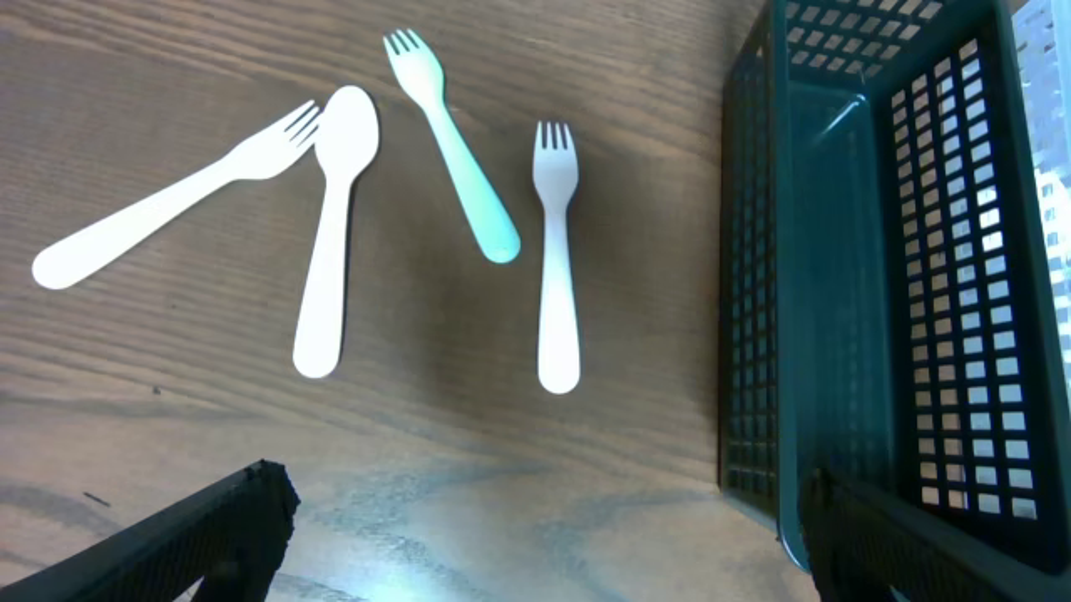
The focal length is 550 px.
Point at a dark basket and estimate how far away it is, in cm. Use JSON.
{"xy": [891, 370], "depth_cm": 31.0}
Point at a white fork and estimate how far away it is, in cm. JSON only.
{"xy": [556, 169], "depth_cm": 31.5}
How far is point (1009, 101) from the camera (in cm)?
26.1
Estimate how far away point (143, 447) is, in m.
0.259
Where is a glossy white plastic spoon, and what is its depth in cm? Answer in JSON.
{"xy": [347, 139], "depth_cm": 30.3}
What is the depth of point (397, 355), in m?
0.283
